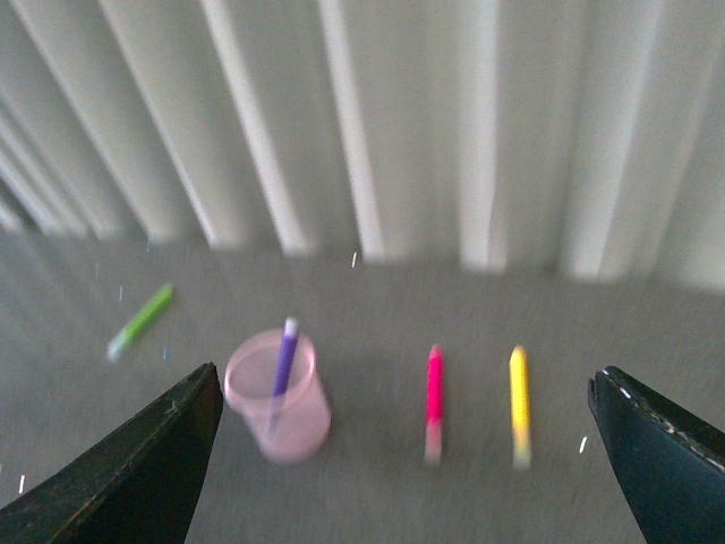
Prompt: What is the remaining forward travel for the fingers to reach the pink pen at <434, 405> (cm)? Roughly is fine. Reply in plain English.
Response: Along the gripper's pointing direction, the pink pen at <434, 405> lies ahead of the fingertips by 27 cm.

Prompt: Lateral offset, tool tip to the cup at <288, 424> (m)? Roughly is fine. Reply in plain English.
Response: To line the gripper up with the cup at <288, 424>, it needs to move 0.08 m left.

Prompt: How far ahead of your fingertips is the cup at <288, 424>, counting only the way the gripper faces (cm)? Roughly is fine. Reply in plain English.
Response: The cup at <288, 424> lies ahead of the gripper tips, along the gripper axis, by 22 cm.

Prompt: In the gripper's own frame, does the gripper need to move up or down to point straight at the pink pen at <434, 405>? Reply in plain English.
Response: In gripper coordinates, pointing straight at the pink pen at <434, 405> requires the gripper to move down.

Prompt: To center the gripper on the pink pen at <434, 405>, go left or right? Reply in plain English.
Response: Relative to the end effector, the pink pen at <434, 405> falls on the right.

